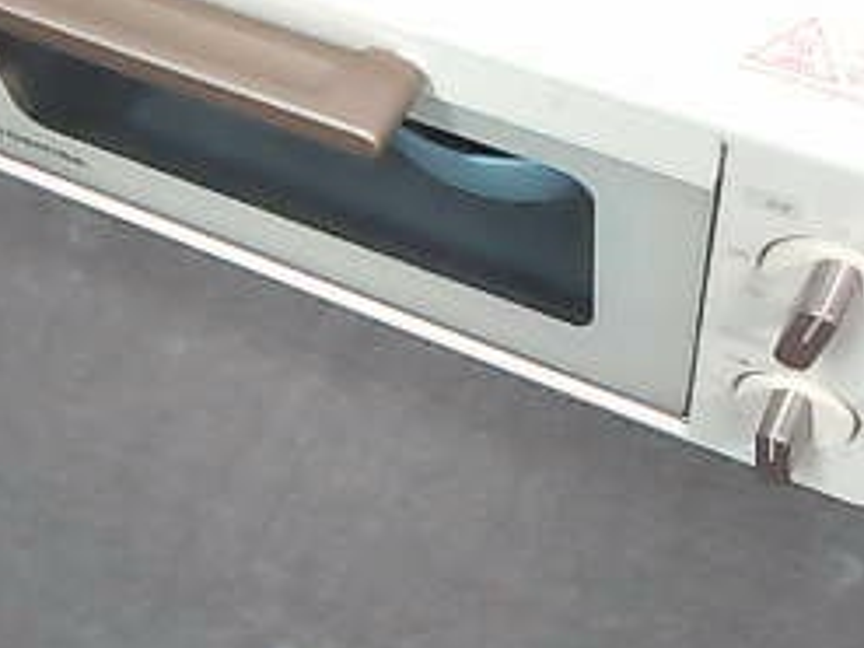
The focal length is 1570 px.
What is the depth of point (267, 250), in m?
0.562
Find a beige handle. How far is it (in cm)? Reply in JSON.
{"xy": [344, 96], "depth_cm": 40.0}
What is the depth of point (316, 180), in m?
0.499
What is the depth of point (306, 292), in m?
0.596
